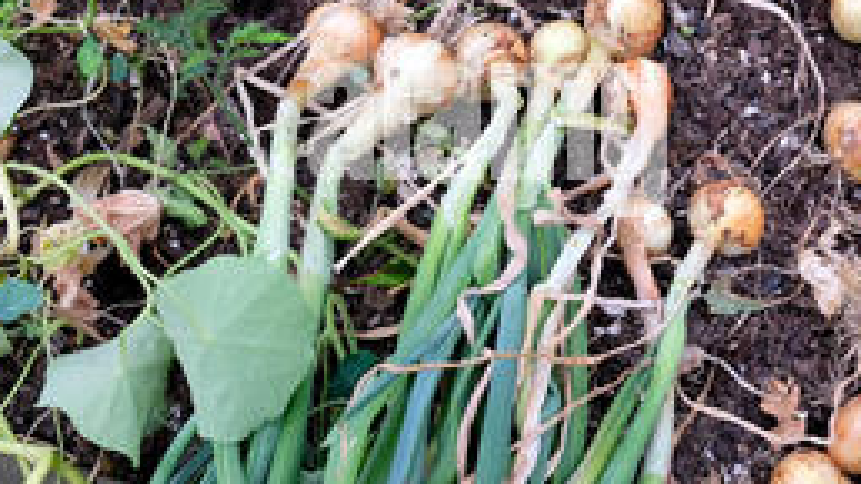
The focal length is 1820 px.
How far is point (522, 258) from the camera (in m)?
1.042
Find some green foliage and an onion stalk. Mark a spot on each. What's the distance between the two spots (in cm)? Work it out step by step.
Green foliage: pixel (235, 342), depth ≈ 100.8 cm
Onion stalk: pixel (615, 482), depth ≈ 101.2 cm
Offset in the image plane ≈ 22.5 cm
Depth offset = 101.2 - 100.8 = 0.4 cm
Straight-line distance = √(offset in the image plane² + depth offset²) = √(22.5² + 0.4²) = 22.5 cm
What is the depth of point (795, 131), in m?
1.144
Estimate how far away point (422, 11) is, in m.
1.179
